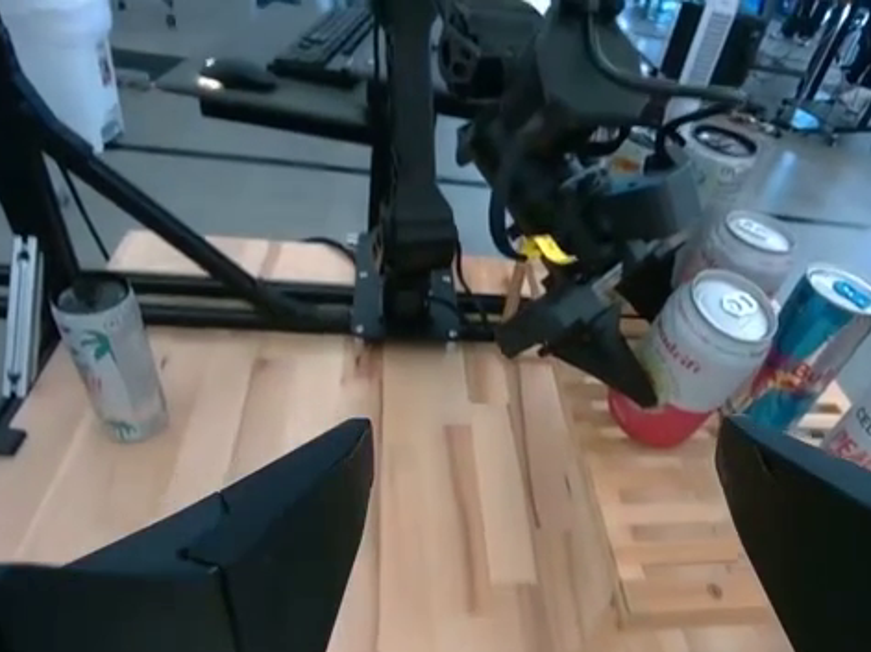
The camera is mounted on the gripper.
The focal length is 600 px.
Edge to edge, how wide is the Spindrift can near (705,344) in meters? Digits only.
0.061
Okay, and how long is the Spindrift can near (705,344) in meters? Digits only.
0.130
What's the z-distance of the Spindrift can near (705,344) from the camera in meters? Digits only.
0.342
